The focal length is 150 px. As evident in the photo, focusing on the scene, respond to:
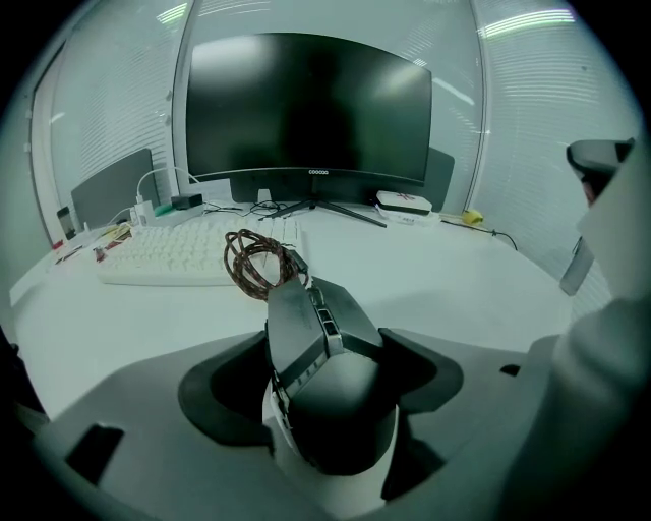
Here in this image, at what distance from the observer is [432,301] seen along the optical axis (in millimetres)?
162

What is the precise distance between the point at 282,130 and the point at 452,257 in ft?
1.441

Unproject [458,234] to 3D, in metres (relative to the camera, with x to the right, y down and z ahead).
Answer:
(0.423, -0.074, 0.393)

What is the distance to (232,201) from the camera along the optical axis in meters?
0.444

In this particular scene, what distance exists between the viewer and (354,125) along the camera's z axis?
28.0 centimetres

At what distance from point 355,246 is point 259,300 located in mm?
178

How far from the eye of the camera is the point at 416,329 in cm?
13.1

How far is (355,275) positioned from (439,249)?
231 millimetres

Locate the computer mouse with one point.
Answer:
(331, 366)

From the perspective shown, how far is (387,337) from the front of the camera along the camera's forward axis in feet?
0.299

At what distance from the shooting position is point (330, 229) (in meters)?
0.318

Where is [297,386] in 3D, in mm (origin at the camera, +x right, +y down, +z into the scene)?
(-15, 71, 70)

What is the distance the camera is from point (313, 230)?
0.306m

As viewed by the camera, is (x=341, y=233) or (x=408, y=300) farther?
(x=341, y=233)

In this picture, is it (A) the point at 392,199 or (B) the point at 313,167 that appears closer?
(B) the point at 313,167

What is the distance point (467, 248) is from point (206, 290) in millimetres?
527

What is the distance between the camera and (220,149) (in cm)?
25.1

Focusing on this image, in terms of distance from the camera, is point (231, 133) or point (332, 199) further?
point (332, 199)
